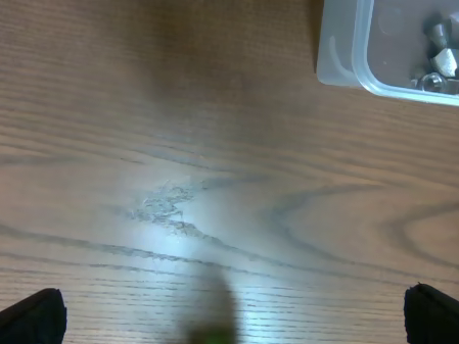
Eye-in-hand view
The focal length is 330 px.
1. From the wrist camera's point of view, how high or low is the container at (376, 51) relative to the gripper's aim, in centimetres?
up by 5.2
2. What lateral offset do the fingertips have to make up to be aligned with the hammer, in centimetres?
right by 15.9
3. How far do I shift left or right to line up with the container, in centimetres?
right by 10.2
4. Tell me whether the hammer is above or below the gripper axis in the wrist view, and how far. Measure in centimetres.
up by 4.7
